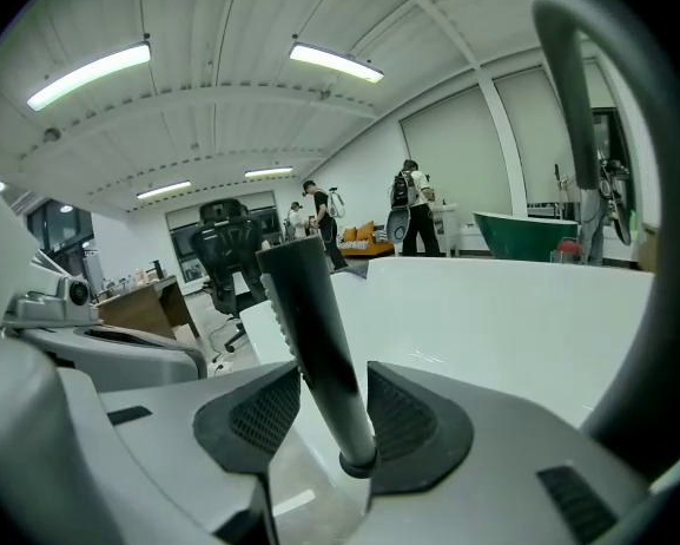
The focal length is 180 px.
what depth is the spot at pixel (420, 169) at
A rough figure will do. about 2.8 meters
Estimate depth: the spot at pixel (351, 314). A rough figure will do. about 0.8 meters
At what distance from the camera does the spot at pixel (248, 248) appear? A rough figure will do. about 1.2 meters
Estimate how far from the lens the spot at pixel (369, 337) is. A rough figure will do. about 0.8 meters
